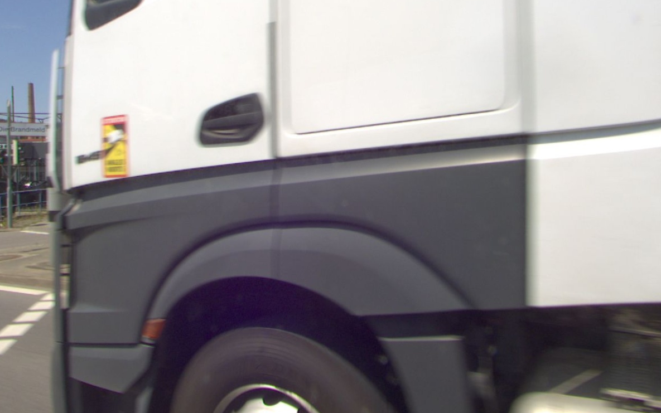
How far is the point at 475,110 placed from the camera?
1.44 meters

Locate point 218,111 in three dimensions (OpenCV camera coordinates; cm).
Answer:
(-40, -33, 195)

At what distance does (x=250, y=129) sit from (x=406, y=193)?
63 centimetres

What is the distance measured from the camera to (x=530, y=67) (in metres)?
1.38

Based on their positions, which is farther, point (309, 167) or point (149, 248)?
point (149, 248)

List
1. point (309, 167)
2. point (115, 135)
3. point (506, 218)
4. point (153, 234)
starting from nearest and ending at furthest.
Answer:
point (506, 218), point (309, 167), point (153, 234), point (115, 135)

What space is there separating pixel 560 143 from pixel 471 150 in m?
0.23

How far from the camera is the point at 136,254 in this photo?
219cm

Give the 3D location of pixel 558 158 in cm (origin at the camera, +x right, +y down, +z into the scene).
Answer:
(54, -11, 135)

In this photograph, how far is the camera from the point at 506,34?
141 cm

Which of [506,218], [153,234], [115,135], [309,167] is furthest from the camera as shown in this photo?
[115,135]

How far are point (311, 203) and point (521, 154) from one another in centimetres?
63

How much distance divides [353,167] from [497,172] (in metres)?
0.43

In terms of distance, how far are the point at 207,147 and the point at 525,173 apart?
1113mm

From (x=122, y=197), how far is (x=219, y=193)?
55cm

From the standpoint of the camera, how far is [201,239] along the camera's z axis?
199cm

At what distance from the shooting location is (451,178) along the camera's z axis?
1537mm

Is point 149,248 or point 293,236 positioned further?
point 149,248

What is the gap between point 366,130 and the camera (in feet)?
5.34

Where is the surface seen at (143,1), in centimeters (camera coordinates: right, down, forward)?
(-76, -80, 213)

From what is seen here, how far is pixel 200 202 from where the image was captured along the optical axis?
204 cm

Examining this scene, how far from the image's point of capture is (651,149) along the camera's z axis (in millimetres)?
1377

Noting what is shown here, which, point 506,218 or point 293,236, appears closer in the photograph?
point 506,218
